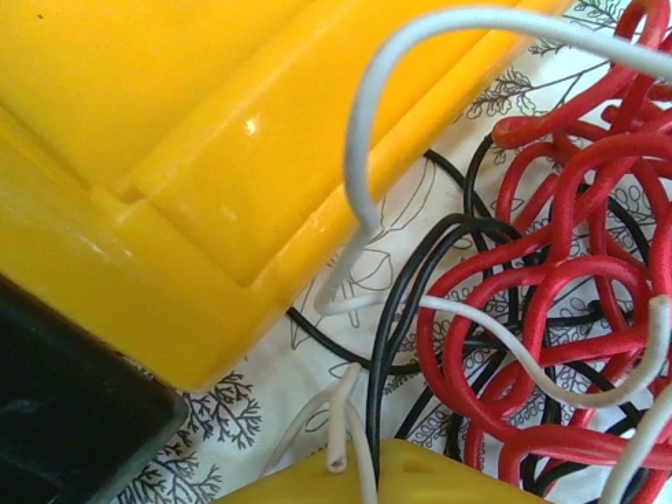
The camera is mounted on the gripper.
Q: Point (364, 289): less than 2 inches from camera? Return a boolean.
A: false
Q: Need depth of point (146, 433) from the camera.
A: 2.7 inches
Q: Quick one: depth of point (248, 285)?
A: 2.8 inches
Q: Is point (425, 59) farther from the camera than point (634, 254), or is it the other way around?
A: point (634, 254)
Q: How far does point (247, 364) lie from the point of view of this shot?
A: 4.0 inches
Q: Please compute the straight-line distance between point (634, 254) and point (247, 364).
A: 3.2 inches
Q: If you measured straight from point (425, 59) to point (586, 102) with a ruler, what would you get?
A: 1.2 inches
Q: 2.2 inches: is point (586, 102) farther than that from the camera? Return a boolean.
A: true
